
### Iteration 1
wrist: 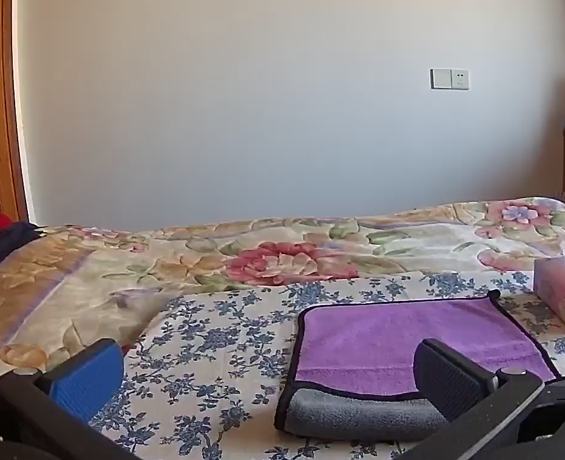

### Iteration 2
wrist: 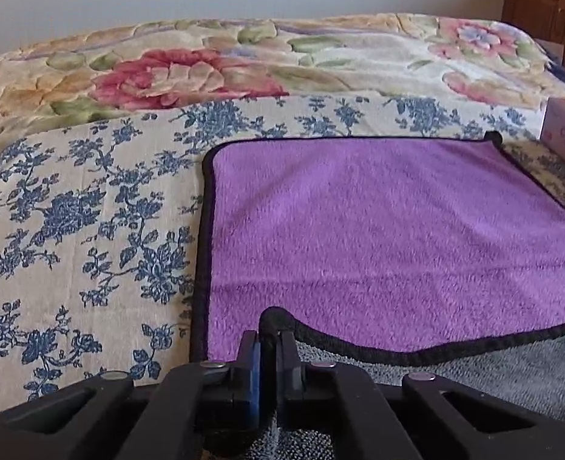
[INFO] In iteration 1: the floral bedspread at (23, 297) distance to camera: 65.9 cm.
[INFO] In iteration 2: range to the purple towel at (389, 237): 27.4 cm.
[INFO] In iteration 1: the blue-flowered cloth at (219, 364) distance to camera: 48.1 cm.
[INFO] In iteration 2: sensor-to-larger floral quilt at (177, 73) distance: 59.6 cm.
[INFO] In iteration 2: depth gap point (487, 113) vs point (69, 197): 17.0 cm.
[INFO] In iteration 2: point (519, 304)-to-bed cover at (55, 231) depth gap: 4.6 cm.
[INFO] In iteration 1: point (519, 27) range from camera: 163.1 cm.
